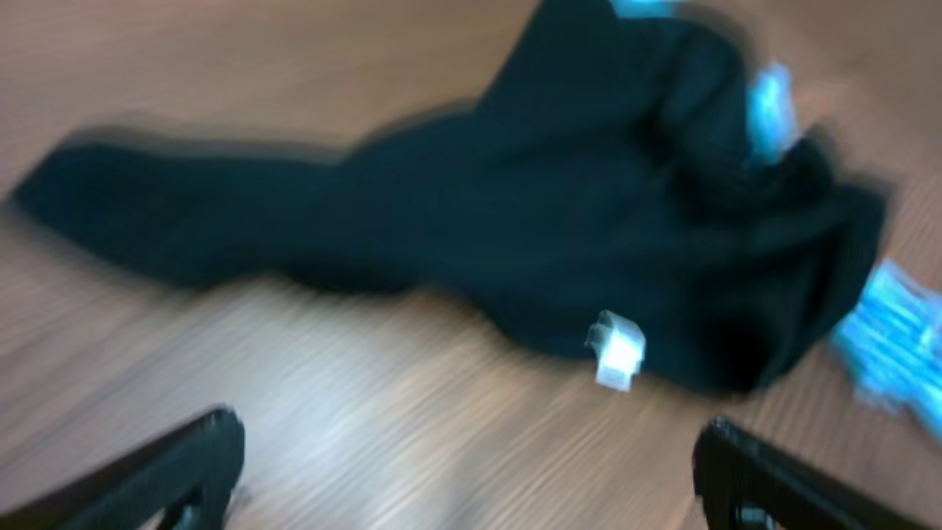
Operator: what sideways move puts the gripper in line with the light blue garment near (888, 340), in cm?
Robot: Right 33.5 centimetres
Operator: In 3D, how far are the fingertips from the black fabric near (574, 200), in cm?
Robot: 29.2 centimetres
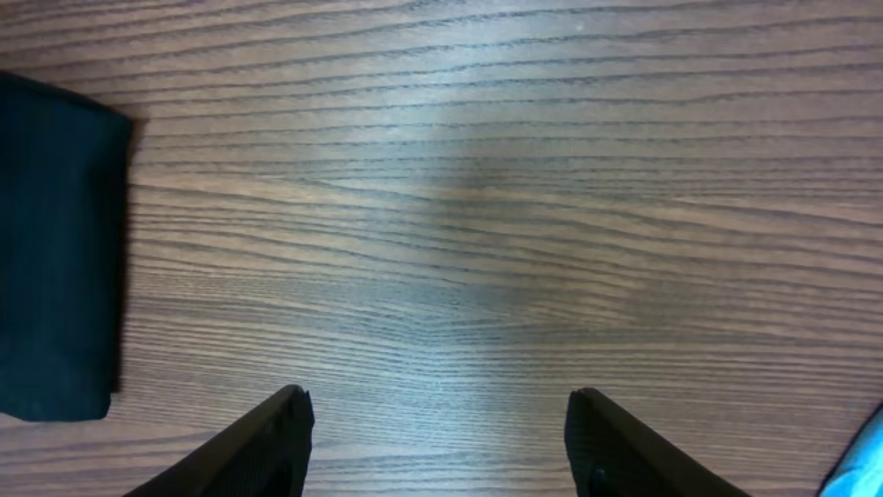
Operator: what sideways move puts the gripper in line with the black fabric near (65, 137), in cm?
Robot: Left 19.0 centimetres
Operator: In 3D, how far are the fingertips from the light blue garment near (860, 463), in cm?
Robot: 29.5 centimetres
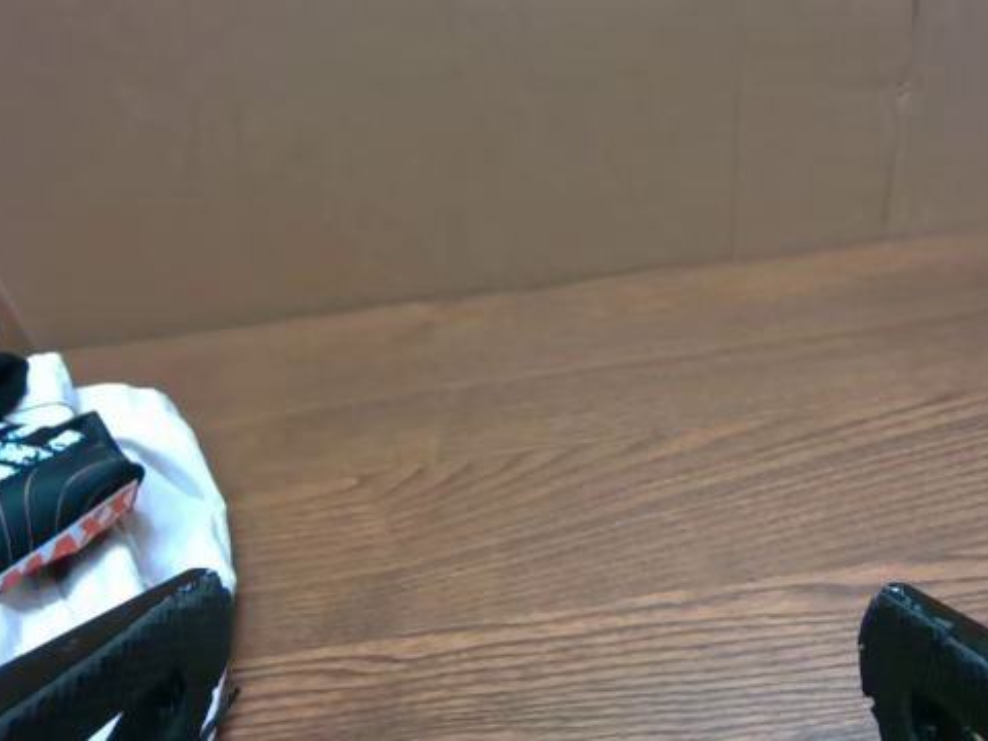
Operator: what sideways move puts the gripper in line with the garment near (167, 538), in cm?
Robot: Left 18.9 centimetres
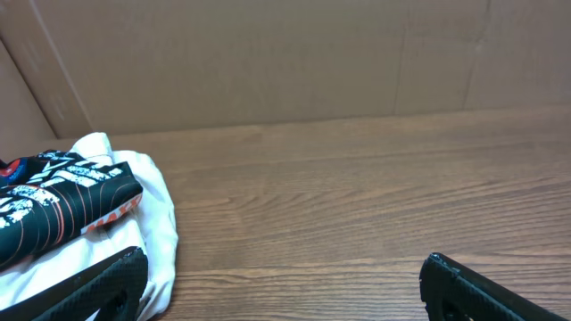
Operator: what sideways move puts the gripper in line with the garment near (46, 273), in cm?
Robot: Left 18.0 centimetres
